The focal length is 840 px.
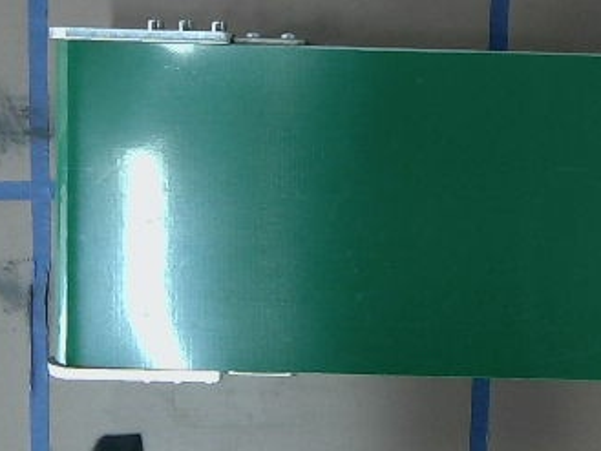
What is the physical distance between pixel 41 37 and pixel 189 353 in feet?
0.608

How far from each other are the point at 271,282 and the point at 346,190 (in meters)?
0.054

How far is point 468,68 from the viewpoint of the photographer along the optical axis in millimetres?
373

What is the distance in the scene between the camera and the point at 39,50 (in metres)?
0.446

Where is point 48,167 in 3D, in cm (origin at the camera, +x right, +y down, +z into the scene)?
(-13.5, -3.2, 45.7)

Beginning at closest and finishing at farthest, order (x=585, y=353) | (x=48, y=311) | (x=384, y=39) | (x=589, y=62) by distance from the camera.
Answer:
(x=589, y=62), (x=585, y=353), (x=384, y=39), (x=48, y=311)

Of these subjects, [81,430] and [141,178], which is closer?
[141,178]

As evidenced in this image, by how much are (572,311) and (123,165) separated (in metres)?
0.217

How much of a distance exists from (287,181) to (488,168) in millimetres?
92

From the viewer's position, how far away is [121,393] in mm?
478

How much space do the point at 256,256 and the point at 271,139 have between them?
0.178 ft

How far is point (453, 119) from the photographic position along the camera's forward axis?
14.87 inches

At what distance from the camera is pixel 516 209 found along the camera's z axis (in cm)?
38.5

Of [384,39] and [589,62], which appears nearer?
[589,62]

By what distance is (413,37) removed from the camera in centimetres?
43.7

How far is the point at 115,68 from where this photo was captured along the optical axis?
376 mm

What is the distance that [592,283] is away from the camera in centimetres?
38.9

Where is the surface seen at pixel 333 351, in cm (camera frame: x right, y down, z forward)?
(1.5, 5.8, 39.8)

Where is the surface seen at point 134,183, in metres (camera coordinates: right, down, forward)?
(-0.075, -0.019, 0.387)

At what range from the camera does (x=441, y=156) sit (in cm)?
38.1

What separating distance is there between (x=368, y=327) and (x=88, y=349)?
0.129m

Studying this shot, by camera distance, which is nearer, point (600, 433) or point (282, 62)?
point (282, 62)

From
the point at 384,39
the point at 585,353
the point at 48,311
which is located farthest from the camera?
the point at 48,311
